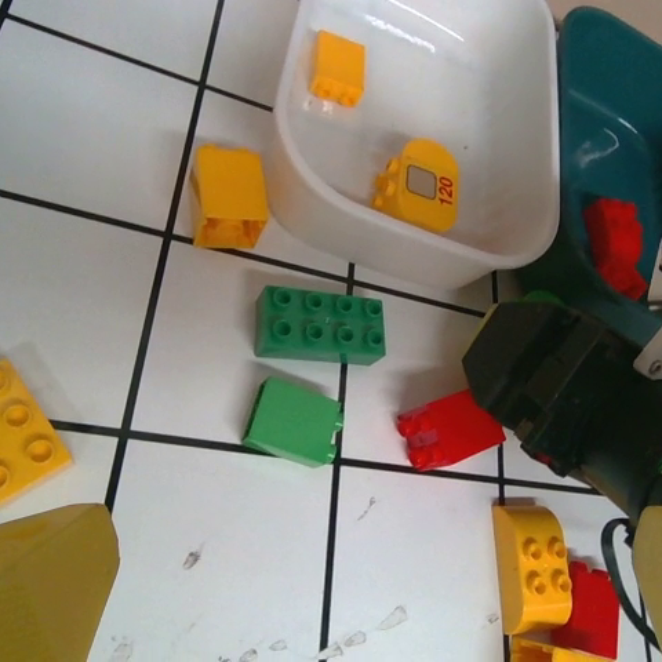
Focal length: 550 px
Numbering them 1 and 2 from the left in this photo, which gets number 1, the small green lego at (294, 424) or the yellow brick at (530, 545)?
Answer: the small green lego
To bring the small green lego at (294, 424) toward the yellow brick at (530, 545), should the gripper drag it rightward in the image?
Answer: yes
